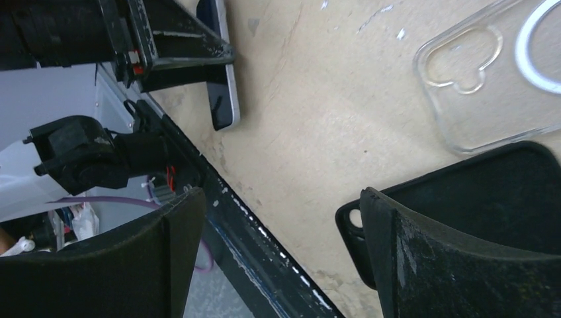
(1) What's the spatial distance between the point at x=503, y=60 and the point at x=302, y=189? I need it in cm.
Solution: 18.3 cm
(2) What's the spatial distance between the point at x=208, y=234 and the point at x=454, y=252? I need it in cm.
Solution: 37.3 cm
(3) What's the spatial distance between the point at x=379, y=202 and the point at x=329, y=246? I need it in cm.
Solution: 16.6 cm
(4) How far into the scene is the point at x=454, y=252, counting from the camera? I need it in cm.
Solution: 6.7 cm
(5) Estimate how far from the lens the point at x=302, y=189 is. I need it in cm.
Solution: 28.3 cm
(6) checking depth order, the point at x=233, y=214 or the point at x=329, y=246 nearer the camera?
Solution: the point at x=329, y=246
